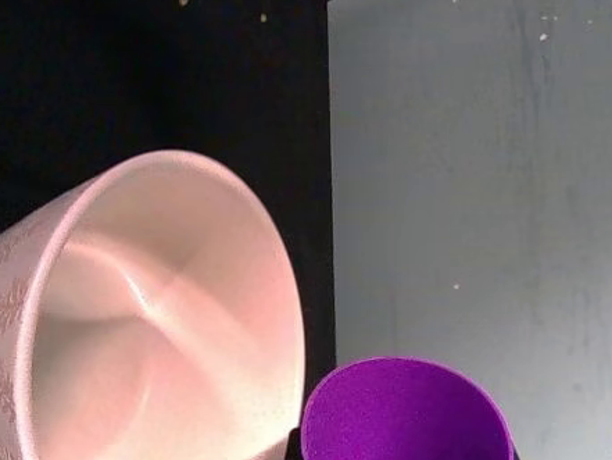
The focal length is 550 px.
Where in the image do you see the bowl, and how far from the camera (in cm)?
(139, 368), 24.3 cm

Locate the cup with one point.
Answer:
[405,446]

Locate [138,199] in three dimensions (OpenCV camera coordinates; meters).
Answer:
(-0.058, -0.010, 0.196)

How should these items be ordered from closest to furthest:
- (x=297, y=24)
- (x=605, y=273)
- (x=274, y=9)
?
1. (x=274, y=9)
2. (x=297, y=24)
3. (x=605, y=273)

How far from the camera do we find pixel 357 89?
0.82 m

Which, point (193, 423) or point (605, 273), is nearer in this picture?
point (193, 423)

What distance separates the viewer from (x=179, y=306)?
0.815ft

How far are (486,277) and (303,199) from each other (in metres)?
0.36

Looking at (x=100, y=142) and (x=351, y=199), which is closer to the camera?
(x=100, y=142)

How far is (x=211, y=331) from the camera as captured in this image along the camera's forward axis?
0.806 ft

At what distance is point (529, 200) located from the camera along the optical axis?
2.228ft

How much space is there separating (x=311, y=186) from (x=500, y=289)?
35.8 cm

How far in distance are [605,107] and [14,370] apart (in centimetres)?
71.5

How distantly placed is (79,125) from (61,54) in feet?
0.10

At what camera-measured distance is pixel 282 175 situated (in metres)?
0.40

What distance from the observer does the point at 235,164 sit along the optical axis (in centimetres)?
35.3

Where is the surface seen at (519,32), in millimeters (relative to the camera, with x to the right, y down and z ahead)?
(291, -269, 724)

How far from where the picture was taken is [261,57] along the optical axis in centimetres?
39.3

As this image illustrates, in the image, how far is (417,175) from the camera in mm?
756
